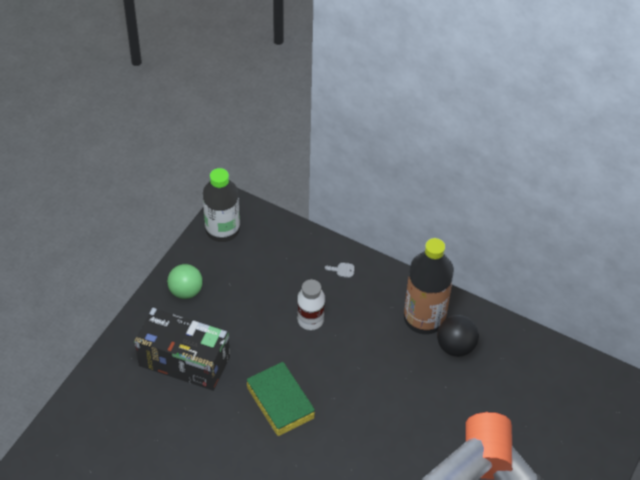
The physical width of the bottle seen at [311, 305] comes out to 0.04 m.
From the image, the width of the ball seen at [184, 281] is estimated at 0.05 m.
Relative to the camera, the key seen at [342, 270] sits at a depth of 2.17 m.
